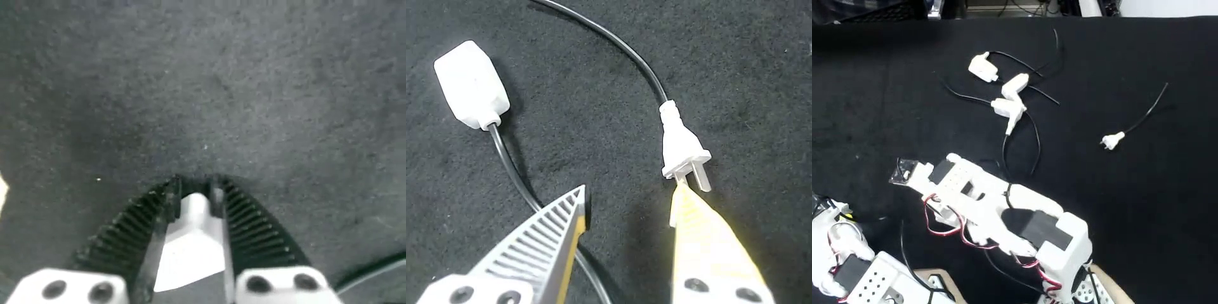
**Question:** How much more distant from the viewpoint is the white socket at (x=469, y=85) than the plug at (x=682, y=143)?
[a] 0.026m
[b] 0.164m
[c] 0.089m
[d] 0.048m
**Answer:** [a]

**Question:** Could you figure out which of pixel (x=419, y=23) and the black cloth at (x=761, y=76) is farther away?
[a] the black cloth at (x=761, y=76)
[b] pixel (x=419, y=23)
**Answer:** [b]

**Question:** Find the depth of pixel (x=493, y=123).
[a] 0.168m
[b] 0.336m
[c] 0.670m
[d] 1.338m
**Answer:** [a]

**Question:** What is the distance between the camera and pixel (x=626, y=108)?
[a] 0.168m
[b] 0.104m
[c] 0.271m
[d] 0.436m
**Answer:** [a]

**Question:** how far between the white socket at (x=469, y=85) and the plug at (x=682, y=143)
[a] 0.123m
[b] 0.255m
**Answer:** [a]

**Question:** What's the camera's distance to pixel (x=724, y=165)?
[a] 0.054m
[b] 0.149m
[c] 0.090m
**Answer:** [b]

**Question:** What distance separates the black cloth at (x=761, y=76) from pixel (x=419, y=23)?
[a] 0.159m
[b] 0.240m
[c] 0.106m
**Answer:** [b]

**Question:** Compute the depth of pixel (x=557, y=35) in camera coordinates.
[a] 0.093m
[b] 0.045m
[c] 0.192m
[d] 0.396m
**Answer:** [c]

